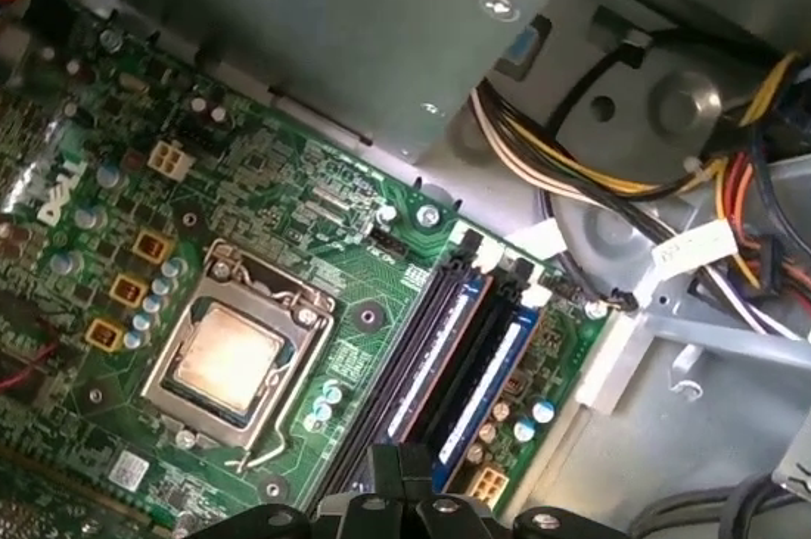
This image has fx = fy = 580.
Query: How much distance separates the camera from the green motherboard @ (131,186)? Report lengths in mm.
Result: 214 millimeters
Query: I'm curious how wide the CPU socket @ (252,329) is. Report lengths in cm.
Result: 5.1 centimeters
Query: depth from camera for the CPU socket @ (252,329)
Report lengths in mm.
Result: 212 millimeters
